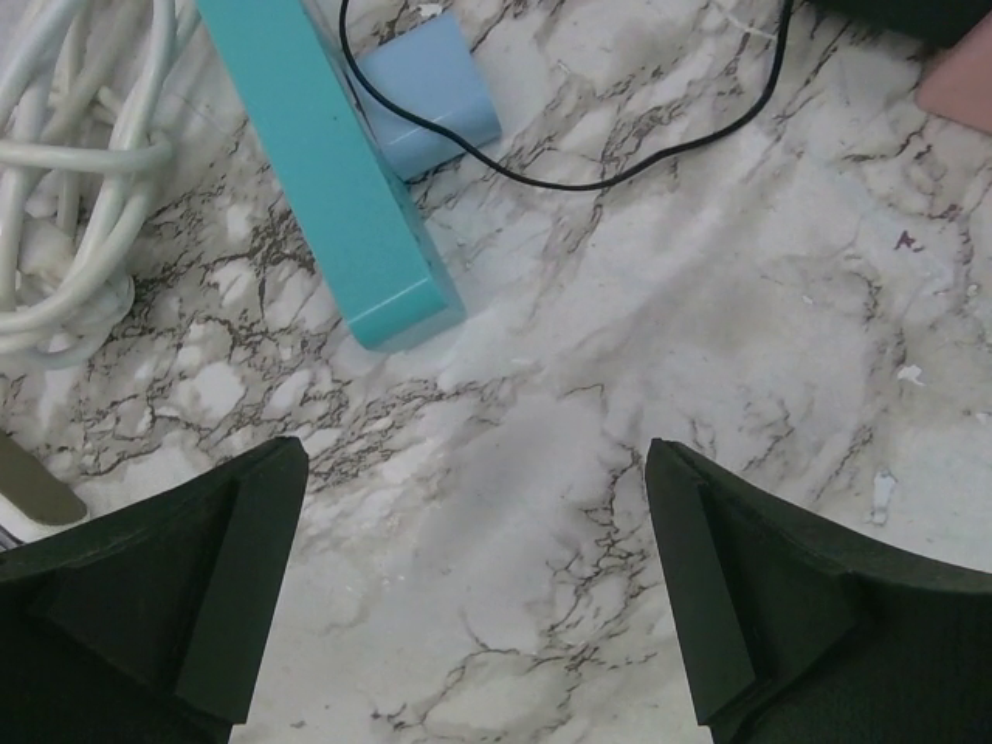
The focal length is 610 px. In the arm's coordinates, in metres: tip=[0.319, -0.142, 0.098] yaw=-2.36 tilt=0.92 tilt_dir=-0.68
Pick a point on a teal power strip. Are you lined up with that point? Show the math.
Teal power strip: pixel (391, 285)
Spot straight below the gripper: (515, 437)
Gap right in the image: about -0.032 m
Gap up in the image: about 0.049 m
Image right, in the arm's axes = (cos(yaw), sin(yaw)) = (cos(-2.36), sin(-2.36)) = (-0.710, -0.704)
Image up, in the arm's axes = (-sin(yaw), cos(yaw)) = (0.704, -0.710)
Move = gap right * image right + gap up * image up = -0.032 * (-0.710, -0.704) + 0.049 * (0.704, -0.710) = (0.057, -0.012) m
Goal = tip + move = (0.319, -0.142) + (0.057, -0.012) = (0.376, -0.154) m
Distance to move = sqrt(0.057^2 + (-0.012)^2) = 0.058 m
Lined up (within 0.02 m)? 0.058 >= 0.02, so no
